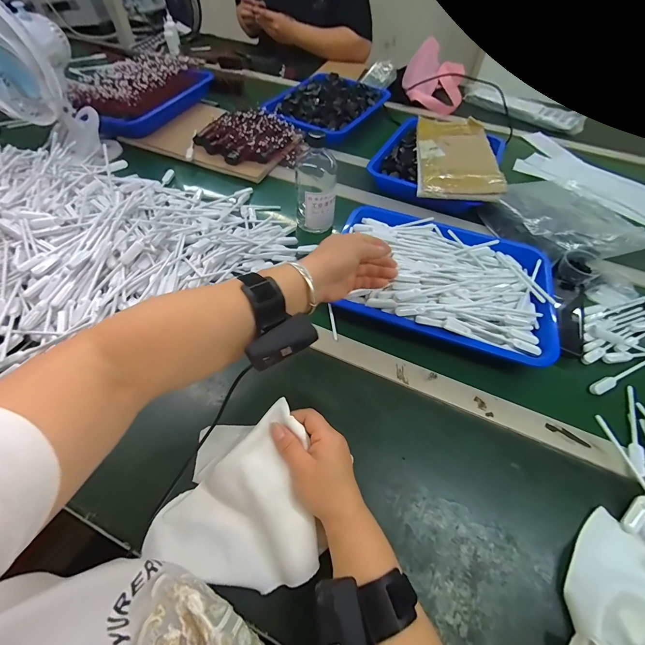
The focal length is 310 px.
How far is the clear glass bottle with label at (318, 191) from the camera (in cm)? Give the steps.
Edges: (315, 148), (315, 234)
Physical size ≈ 16.0 cm
Apparent size = 234 − 148 = 86 px
Distance from the camera = focal length × physical size / apparent size = 310 × 16.0 / 86 = 57.7 cm
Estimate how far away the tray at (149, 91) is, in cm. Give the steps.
Edges: (67, 93), (212, 75)
Physical size ≈ 39.5 cm
Apparent size = √((212 − 67)² + (93 − 75)²) = 146 px
Distance from the camera = focal length × physical size / apparent size = 310 × 39.5 / 146 = 83.9 cm
